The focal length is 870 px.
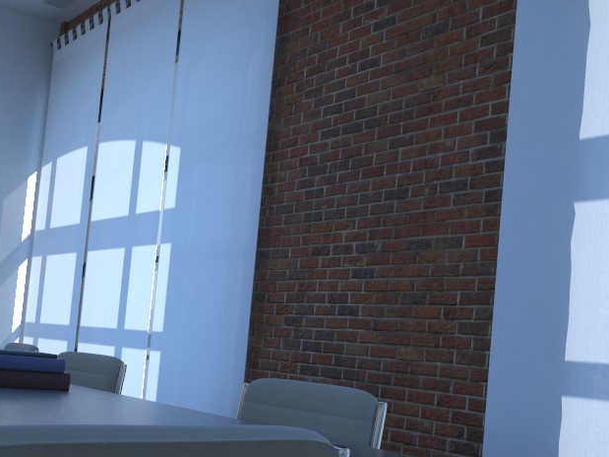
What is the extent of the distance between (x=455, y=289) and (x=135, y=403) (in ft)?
6.31

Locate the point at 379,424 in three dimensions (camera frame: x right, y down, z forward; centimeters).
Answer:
(18, 48, 213)

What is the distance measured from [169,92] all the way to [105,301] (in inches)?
66.7

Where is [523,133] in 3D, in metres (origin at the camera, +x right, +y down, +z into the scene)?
(0.92, -0.39, 3.75)

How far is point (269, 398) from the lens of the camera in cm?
243

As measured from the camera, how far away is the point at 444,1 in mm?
4378

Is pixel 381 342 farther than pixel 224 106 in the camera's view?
No

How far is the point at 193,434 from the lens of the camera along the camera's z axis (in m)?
0.74

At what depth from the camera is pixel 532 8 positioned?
3.83 meters

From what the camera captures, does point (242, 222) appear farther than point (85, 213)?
No

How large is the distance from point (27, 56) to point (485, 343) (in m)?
6.11

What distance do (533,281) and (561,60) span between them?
2.96 feet

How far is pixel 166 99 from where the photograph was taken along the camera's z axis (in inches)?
252

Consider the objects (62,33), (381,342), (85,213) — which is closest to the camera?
(381,342)

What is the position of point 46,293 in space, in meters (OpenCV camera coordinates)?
(-2.32, 0.59, 7.74)

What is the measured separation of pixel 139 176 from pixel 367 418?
186 inches

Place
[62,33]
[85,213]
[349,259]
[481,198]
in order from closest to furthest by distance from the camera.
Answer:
1. [481,198]
2. [349,259]
3. [85,213]
4. [62,33]

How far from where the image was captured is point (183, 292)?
580cm

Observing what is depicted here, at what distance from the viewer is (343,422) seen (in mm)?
2195

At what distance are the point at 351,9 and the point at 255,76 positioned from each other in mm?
827

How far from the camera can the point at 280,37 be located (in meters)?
5.47

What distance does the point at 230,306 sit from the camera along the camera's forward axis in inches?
209

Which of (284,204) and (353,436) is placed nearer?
(353,436)
